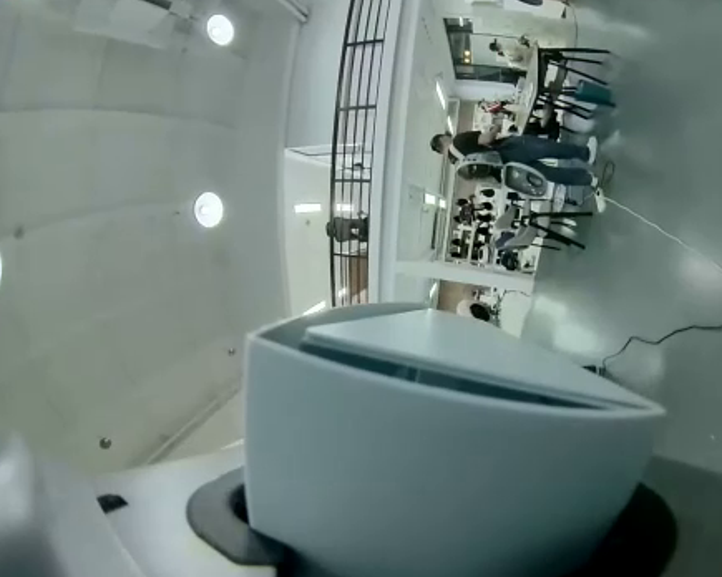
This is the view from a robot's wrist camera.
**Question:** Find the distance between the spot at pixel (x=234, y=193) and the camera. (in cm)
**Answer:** 419.1 centimeters.

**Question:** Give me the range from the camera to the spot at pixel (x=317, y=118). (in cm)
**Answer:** 410.0 centimeters.

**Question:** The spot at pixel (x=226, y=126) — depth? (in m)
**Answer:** 3.733 meters.

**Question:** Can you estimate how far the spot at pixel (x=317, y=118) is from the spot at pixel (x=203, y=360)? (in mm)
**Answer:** 4629 millimeters.

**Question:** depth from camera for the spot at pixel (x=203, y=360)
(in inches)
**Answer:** 166.0 inches.

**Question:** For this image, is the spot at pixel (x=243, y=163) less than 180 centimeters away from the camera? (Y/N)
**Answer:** N.

